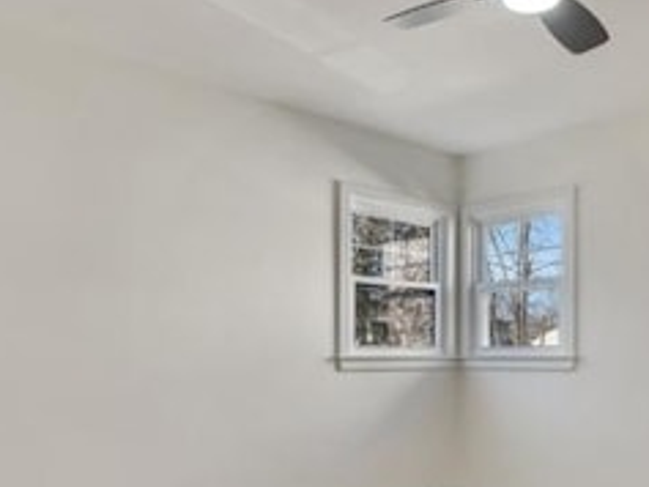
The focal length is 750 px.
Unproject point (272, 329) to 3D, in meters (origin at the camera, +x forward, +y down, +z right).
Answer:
(4.32, 0.49, -0.25)

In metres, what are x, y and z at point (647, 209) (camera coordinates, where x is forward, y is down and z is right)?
(3.98, -0.21, 1.81)

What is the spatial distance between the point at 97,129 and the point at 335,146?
1.35 m

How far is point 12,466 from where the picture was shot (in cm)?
350

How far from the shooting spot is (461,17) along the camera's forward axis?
3.21 m

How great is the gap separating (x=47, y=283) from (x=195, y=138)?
3.41ft

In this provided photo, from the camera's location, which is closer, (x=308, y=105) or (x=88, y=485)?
(x=88, y=485)

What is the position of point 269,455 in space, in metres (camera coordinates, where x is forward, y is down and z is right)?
(4.20, 1.18, -0.27)

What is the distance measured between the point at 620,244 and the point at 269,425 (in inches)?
87.4

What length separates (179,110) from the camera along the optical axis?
4.17m

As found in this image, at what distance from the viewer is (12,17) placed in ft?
12.0

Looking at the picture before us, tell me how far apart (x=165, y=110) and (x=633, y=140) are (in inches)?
97.4

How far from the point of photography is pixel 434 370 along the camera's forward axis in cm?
497

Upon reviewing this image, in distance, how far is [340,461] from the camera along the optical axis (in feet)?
14.6

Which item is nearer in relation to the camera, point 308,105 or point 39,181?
point 39,181

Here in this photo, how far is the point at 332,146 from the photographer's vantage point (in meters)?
4.71

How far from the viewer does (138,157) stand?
13.2 feet

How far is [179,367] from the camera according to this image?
3.99 m

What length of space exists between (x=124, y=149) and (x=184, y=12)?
2.72ft

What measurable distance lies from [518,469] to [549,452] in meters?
0.28

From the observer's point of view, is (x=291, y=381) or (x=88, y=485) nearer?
(x=88, y=485)
